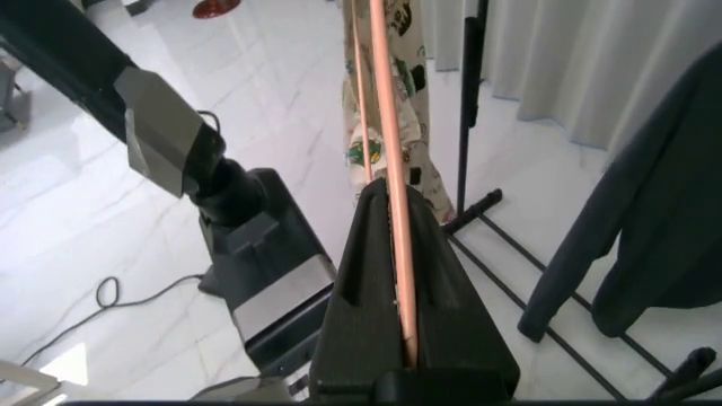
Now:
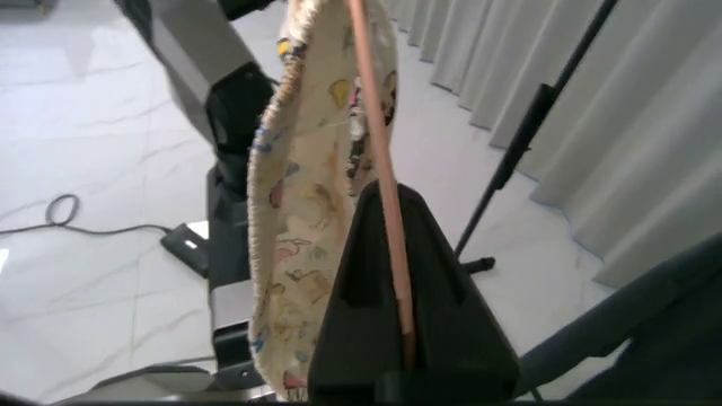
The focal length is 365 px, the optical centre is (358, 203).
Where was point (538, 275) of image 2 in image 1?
[548, 188]
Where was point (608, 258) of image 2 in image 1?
[610, 147]
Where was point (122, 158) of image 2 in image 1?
[139, 228]
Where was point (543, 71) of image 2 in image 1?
out of view
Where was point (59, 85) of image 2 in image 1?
[61, 186]
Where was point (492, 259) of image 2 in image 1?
[498, 191]
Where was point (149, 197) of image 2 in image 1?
[175, 254]
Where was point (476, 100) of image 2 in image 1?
[434, 46]
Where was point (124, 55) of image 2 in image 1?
[105, 137]
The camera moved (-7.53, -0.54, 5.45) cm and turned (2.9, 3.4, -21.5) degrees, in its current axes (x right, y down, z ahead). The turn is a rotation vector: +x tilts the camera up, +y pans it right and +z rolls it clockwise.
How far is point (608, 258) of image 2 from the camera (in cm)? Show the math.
Same point in image 1: (610, 147)
Lens distortion: small
Corrected for the turn = (610, 147) rotated by (-2.9, -3.4, 21.5) degrees = (579, 256)
Shift in x = 579 − 608 = -29 px
Pixels from centre = 579 − 358 = 221 px
Depth = (focal length × move right − pixels from centre × move ahead) / shift = (365 × (-7.53) − 221 × 5.45) / (-29) = (-2748.45 − 1204.45) / (-29) = -3952.9 / (-29) = 136.3 cm
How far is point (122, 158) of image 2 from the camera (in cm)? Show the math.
Same point in image 1: (139, 228)
Lens distortion: small
Corrected for the turn = (139, 228) rotated by (-2.9, -3.4, 21.5) degrees = (112, 158)
Shift in x = 112 − 122 = -10 px
Pixels from centre = 112 − 358 = -246 px
Depth = (focal length × move right − pixels from centre × move ahead) / shift = (365 × (-7.53) − (-246) × 5.45) / (-10) = (-2748.45 − (-1340.7)) / (-10) = -1407.75 / (-10) = 140.8 cm
